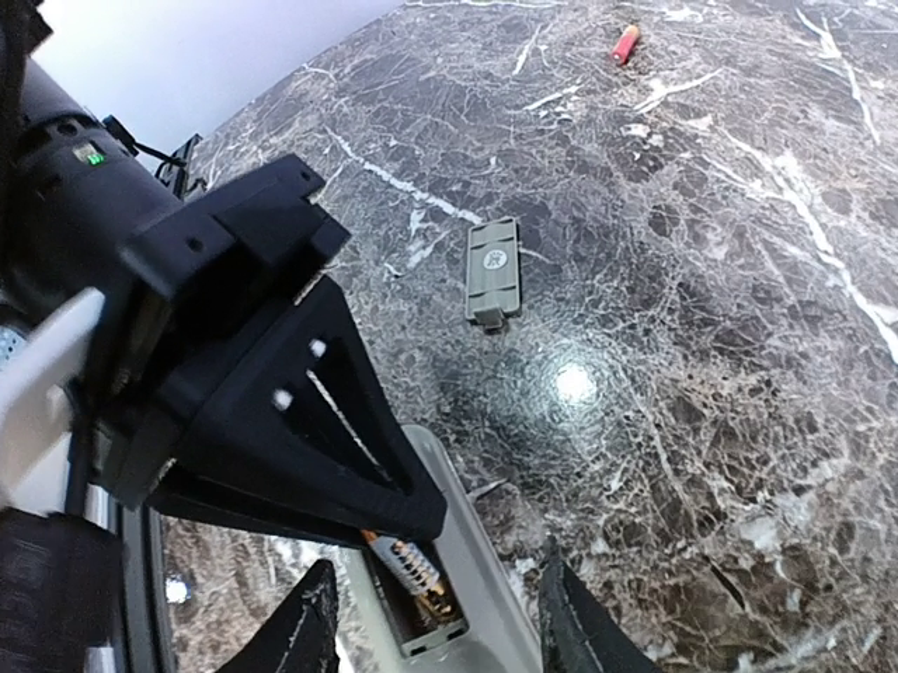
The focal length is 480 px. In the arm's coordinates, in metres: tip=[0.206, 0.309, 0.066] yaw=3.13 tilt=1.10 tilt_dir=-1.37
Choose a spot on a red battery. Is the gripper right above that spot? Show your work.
Red battery: pixel (627, 41)
Spot straight below the gripper: (493, 593)
Error right in the image ≈ 0.121 m
Error up in the image ≈ 0.301 m
Image right, in the arm's axes = (cos(yaw), sin(yaw)) = (cos(3.13), sin(3.13)) = (-1.000, 0.012)
Image up, in the arm's axes = (-sin(yaw), cos(yaw)) = (-0.012, -1.000)
Move = error right × image right + error up × image up = 0.121 × (-1.000, 0.012) + 0.301 × (-0.012, -1.000) = (-0.125, -0.300) m
Goal = tip + move = (0.206, 0.309) + (-0.125, -0.300) = (0.081, 0.009) m
Length of the move = √((-0.125)² + (-0.300)²) = 0.325 m
Lined up (within 0.02 m)? 0.325 ≥ 0.02, so no
